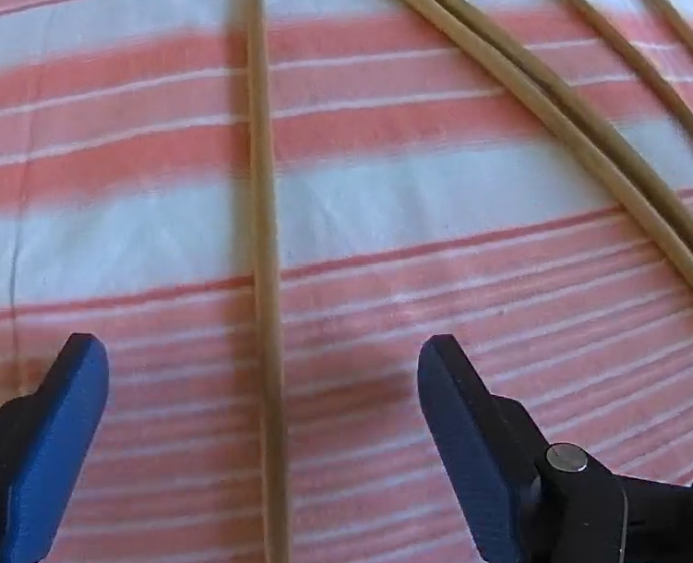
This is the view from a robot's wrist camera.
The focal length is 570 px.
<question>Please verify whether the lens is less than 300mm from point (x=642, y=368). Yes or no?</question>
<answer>yes</answer>
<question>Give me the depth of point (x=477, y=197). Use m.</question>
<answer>Maybe 0.151m.</answer>
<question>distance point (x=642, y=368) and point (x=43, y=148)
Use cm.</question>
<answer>Roughly 17.5cm.</answer>
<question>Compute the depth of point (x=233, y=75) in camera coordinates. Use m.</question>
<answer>Roughly 0.152m from the viewpoint.</answer>
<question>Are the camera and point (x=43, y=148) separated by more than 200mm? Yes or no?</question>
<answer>no</answer>
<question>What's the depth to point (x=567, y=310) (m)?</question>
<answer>It's roughly 0.144m from the lens.</answer>
